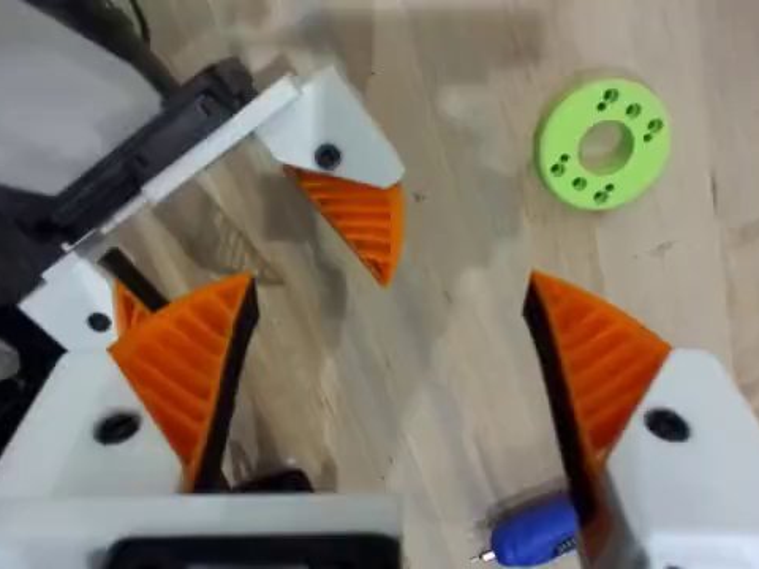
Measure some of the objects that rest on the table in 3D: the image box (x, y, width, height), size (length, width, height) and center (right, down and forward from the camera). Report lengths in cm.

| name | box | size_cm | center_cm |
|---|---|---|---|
| green ring | [534, 79, 136, 131] | [8.7, 8.7, 2.1] | [15.3, -9.8, 40.3] |

